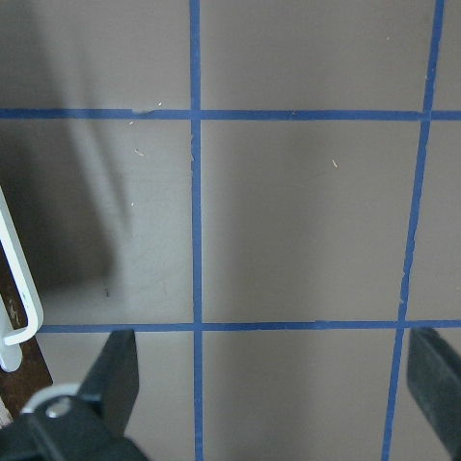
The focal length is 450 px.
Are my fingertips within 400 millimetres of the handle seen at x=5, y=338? yes
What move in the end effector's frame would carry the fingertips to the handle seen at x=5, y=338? left 186 millimetres, down 74 millimetres and forward 154 millimetres
